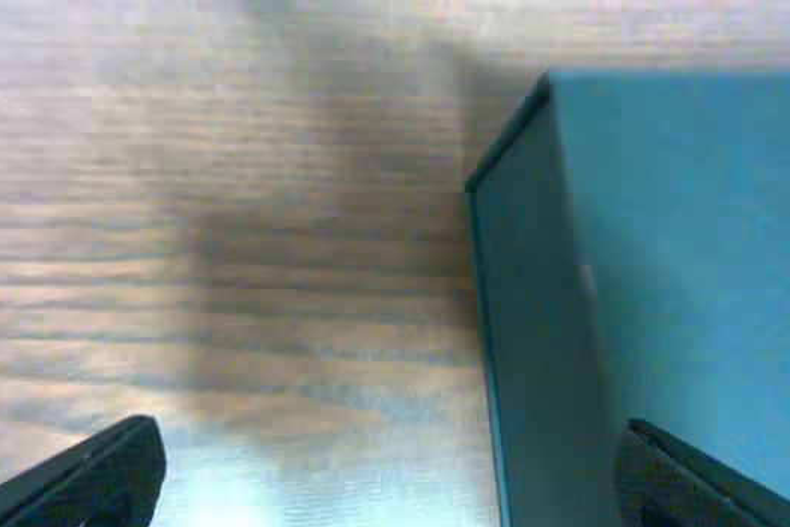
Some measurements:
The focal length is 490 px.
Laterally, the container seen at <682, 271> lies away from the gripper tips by 3 inches right.
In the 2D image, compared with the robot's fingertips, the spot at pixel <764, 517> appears lower.
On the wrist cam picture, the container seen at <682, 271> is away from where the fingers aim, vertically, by 1 inch up.
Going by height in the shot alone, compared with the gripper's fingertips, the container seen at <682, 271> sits higher.
